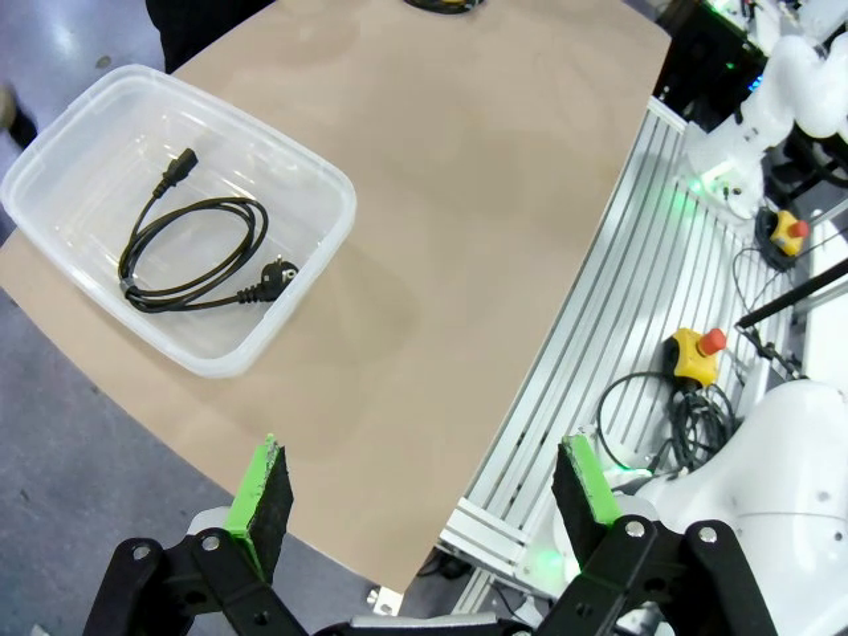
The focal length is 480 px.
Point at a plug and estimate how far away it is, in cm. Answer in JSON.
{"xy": [278, 272], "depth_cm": 42.8}
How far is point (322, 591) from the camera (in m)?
1.14
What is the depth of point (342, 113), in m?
0.56
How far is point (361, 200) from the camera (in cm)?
52.9
